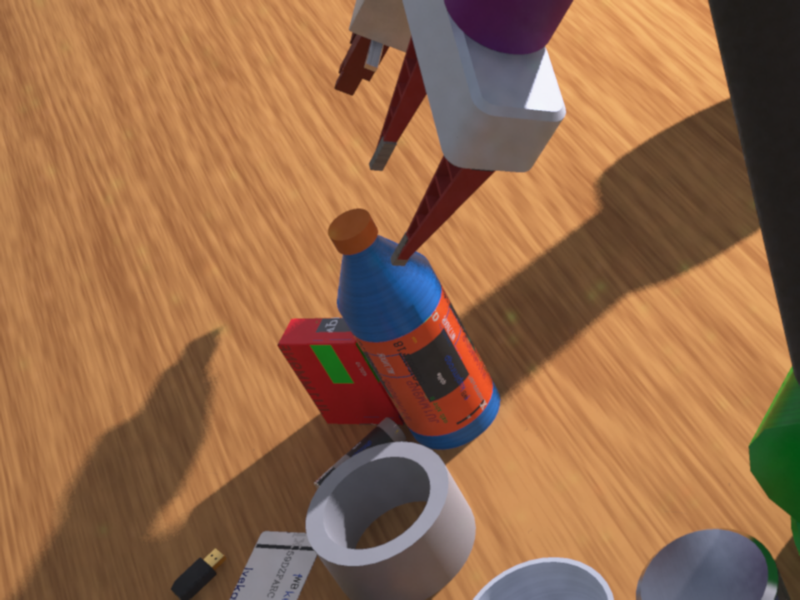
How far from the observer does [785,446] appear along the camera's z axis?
0.809 m

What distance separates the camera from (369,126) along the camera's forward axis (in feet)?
4.771

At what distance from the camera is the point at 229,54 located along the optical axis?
166.4cm

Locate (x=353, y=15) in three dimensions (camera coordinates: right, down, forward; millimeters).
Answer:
(-33, -205, 1145)

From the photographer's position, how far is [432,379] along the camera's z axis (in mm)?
1068

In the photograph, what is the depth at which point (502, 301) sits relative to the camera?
120.2 cm

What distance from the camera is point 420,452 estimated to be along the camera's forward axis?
1049mm

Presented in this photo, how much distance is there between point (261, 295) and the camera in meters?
1.333

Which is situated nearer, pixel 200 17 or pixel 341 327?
pixel 341 327

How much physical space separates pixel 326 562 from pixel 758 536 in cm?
27.2

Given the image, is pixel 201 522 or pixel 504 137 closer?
pixel 504 137

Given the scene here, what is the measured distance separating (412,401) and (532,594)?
207 mm

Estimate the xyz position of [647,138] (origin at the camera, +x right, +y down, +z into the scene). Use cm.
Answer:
(19.8, -12.9, 127.4)

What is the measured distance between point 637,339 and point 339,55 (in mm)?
575

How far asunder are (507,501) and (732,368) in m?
0.174

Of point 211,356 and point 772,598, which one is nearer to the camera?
point 772,598

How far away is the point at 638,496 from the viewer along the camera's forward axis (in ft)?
3.319

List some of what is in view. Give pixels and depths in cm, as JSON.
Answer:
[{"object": "box", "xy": [336, 372], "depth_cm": 112.8}, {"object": "bottle", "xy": [412, 337], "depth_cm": 104.3}]
